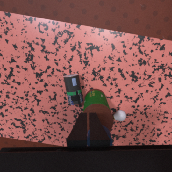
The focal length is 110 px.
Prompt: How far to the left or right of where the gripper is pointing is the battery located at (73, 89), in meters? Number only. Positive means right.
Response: -0.029

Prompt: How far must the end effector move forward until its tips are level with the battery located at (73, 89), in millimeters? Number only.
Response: 105

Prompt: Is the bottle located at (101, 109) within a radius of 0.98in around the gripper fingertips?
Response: nope

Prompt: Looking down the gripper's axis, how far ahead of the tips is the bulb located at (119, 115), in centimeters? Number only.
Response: 9.8

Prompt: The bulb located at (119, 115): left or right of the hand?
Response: right

